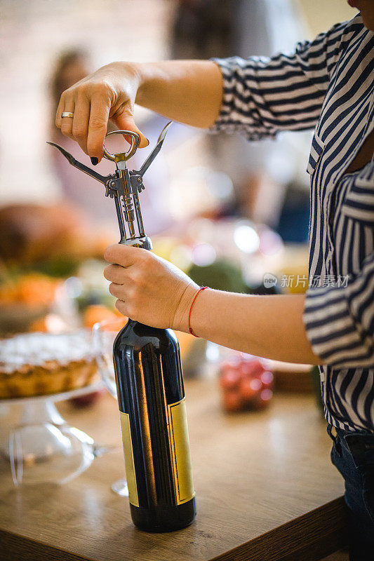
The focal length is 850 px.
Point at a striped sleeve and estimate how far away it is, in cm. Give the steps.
Location: (278, 88)
Edges: (210, 130), (339, 50)
Size in pixels = √((339 − 210)² + (130 − 50)²) = 152 px
True size ≈ 18.8 cm
Depth = focal length × true size ÷ size in pixels = 850 × 18.8 ÷ 152 = 105.1 cm
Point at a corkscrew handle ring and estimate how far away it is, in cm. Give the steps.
Location: (123, 154)
Edges: (107, 159), (137, 134)
Size in pixels = √((137 − 107)² + (159 − 134)²) = 39 px
True size ≈ 4.0 cm
Depth = focal length × true size ÷ size in pixels = 850 × 4.0 ÷ 39 = 87.2 cm
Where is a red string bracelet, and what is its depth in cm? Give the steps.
Location: (191, 310)
Edges: (191, 334), (202, 286)
Size in pixels = √((202 − 191)² + (334 − 286)²) = 49 px
True size ≈ 4.7 cm
Depth = focal length × true size ÷ size in pixels = 850 × 4.7 ÷ 49 = 81.5 cm
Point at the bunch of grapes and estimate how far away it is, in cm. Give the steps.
Location: (245, 383)
Edges: (244, 409), (247, 355)
Size in pixels = √((247 − 244)² + (409 − 355)²) = 54 px
True size ≈ 7.9 cm
Depth = focal length × true size ÷ size in pixels = 850 × 7.9 ÷ 54 = 124.4 cm
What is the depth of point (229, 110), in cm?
107.2
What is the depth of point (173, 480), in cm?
85.9
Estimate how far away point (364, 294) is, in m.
0.715
